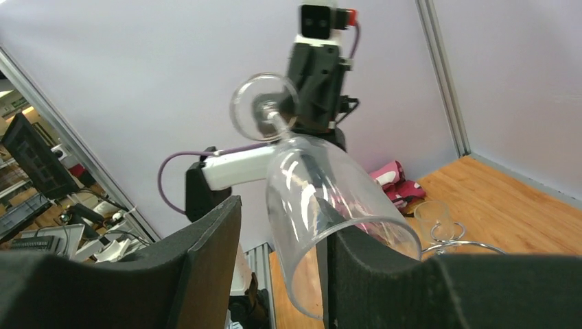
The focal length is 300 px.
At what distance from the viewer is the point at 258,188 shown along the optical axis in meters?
0.941

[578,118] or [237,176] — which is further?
[578,118]

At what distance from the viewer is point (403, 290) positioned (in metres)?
0.047

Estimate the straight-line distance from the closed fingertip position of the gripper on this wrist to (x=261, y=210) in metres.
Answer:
0.835

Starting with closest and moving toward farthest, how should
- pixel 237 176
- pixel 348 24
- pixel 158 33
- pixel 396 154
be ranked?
pixel 348 24
pixel 237 176
pixel 158 33
pixel 396 154

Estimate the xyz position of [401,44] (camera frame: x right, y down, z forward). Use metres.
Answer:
(0.321, -0.334, 0.828)

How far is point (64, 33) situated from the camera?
72.5 cm

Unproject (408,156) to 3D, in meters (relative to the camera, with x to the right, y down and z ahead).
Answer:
(0.390, -0.020, 0.958)

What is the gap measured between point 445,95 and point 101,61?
38.30 inches

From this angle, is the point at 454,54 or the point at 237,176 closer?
the point at 237,176

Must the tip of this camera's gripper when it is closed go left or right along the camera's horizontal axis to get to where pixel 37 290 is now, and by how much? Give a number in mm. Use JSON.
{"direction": "left", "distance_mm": 25}

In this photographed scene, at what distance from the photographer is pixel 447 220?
0.725 metres

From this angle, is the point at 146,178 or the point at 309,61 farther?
the point at 146,178

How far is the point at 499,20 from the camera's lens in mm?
615

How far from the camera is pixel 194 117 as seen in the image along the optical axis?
2.740ft

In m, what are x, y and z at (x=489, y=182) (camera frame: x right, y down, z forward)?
(0.534, 0.053, 0.778)

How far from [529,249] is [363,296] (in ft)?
2.326

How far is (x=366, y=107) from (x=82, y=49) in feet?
2.554

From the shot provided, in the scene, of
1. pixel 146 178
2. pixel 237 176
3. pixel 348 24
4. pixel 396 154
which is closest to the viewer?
pixel 348 24

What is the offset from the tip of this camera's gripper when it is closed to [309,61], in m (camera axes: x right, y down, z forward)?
(0.031, -0.136, 0.191)

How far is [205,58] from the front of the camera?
2.568ft

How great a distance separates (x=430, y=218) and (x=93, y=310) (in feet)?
2.712

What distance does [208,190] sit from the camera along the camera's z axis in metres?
0.506

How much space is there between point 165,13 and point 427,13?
27.08 inches

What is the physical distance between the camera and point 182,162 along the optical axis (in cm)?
87.9

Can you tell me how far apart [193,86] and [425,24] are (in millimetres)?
663

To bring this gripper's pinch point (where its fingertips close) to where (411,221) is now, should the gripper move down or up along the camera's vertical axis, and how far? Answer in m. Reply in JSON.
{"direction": "down", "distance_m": 0.138}
